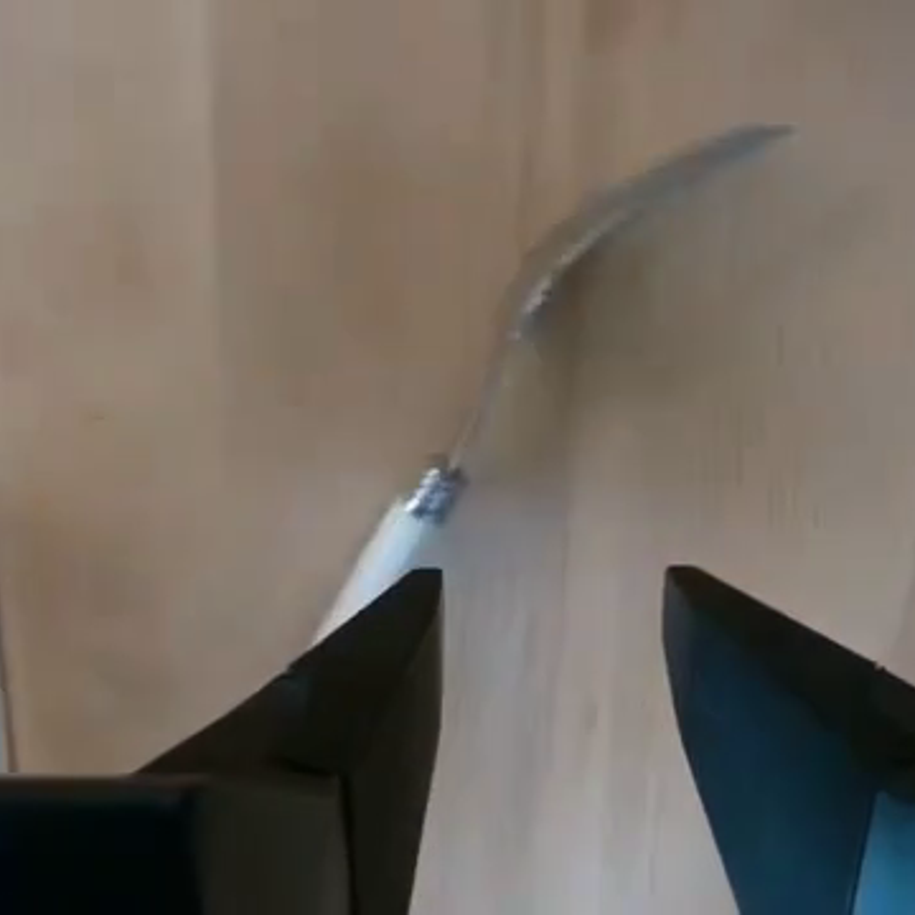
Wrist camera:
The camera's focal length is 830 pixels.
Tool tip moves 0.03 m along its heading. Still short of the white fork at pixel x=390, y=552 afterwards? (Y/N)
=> Y.
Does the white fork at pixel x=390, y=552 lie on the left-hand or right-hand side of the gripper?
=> Left.
